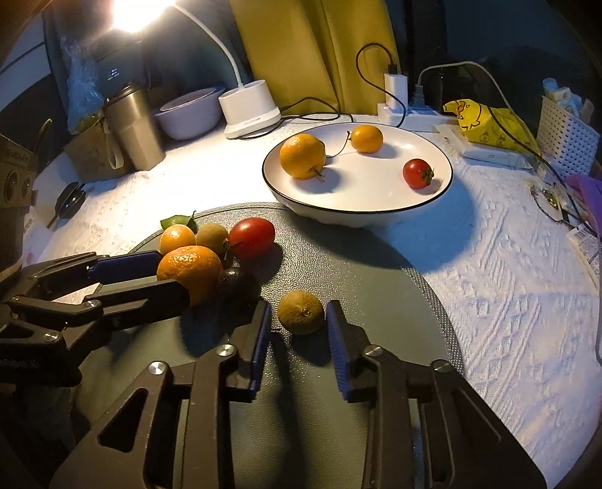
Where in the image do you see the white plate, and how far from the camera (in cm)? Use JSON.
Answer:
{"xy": [370, 178], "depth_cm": 20.6}

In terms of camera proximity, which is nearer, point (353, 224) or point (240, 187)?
point (353, 224)

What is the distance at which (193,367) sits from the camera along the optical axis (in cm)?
7.0

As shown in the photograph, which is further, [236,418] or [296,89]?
[296,89]

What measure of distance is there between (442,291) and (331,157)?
17.9 centimetres

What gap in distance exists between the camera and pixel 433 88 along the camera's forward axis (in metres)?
0.249

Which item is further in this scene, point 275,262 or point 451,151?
point 451,151

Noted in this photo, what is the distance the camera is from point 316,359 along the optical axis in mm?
113

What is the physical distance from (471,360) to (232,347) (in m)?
0.127

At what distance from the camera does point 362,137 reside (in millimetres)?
222

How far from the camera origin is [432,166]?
187 mm

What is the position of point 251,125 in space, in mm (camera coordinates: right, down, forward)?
(-75, -196, 335)

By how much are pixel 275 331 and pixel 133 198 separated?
0.305 m

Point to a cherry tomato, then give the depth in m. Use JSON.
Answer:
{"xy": [418, 172], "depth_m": 0.169}

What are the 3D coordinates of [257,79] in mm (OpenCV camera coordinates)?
(-76, -313, 350)

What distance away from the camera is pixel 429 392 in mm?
56

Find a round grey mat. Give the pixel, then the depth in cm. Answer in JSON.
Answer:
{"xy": [358, 271], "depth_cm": 14.6}

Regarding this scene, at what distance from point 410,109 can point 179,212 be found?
0.357 meters

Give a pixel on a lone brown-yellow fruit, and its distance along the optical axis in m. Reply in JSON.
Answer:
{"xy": [301, 311], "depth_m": 0.111}

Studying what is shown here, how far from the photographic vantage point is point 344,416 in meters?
0.090

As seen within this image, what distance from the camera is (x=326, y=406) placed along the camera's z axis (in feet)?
0.311
